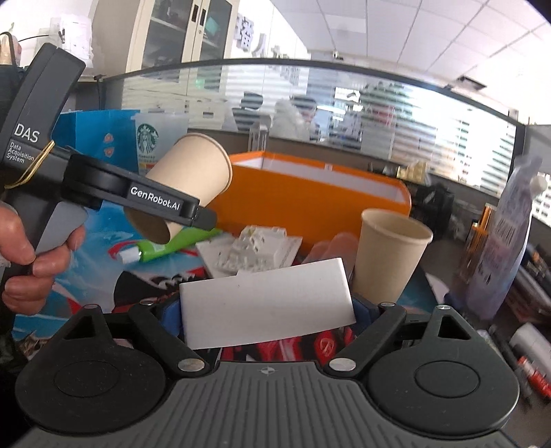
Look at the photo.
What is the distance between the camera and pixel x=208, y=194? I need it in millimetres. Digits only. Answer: 224
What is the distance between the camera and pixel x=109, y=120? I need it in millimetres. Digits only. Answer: 523
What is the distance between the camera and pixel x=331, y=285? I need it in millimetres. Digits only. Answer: 108
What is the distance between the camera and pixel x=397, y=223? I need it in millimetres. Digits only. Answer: 249
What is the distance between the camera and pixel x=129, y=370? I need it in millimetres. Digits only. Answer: 49
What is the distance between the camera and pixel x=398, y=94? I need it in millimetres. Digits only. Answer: 487
